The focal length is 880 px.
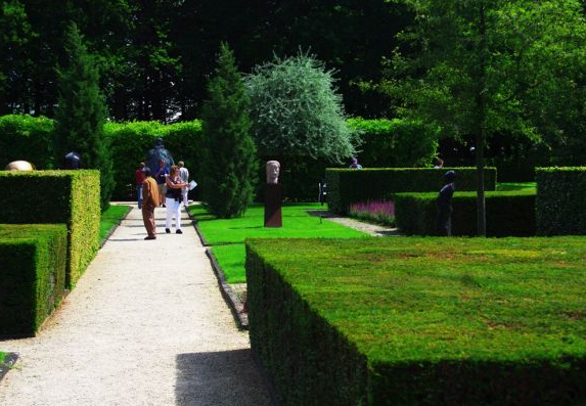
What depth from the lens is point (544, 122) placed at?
2066 cm

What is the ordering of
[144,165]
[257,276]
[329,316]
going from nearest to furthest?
[329,316] < [257,276] < [144,165]

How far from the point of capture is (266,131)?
34.3m

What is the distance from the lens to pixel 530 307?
4.48m

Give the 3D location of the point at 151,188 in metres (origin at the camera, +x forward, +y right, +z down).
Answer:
(18.94, -3.04, -0.31)

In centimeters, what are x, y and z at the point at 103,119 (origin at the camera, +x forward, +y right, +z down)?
(2901, -626, -277)

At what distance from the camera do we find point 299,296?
5.12 meters

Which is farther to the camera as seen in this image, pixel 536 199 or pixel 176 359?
pixel 536 199

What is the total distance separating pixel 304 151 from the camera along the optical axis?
34741 mm

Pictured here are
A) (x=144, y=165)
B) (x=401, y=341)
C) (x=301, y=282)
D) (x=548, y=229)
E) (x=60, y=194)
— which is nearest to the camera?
(x=401, y=341)

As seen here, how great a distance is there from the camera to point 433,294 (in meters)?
4.95

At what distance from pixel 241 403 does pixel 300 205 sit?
27.4 m

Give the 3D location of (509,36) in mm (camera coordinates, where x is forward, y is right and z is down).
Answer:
(19518, 4815, -3702)

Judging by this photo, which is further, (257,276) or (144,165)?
(144,165)

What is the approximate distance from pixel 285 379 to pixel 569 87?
52.0 ft

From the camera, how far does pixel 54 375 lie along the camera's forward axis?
303 inches

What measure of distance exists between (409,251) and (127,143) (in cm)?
3083

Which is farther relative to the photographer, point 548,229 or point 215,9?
point 215,9

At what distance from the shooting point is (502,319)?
413 centimetres

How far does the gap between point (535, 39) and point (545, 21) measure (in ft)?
1.46

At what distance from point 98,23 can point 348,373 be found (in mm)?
43436

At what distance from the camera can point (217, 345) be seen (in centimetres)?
902

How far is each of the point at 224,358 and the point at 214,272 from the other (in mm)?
5968
